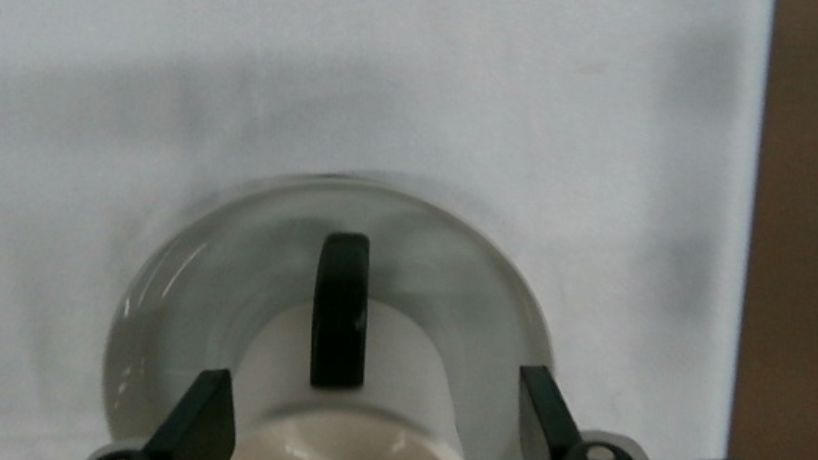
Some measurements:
[request] Give your best guess for how wide the dark handle is.
[reply] about 0.6 in
[request] Estimate the camera's range to the dark handle.
[reply] about 7.3 in
[request] Can you estimate how far the mug at (366, 454) is from the dark handle at (340, 306)?
[reply] about 2.4 in
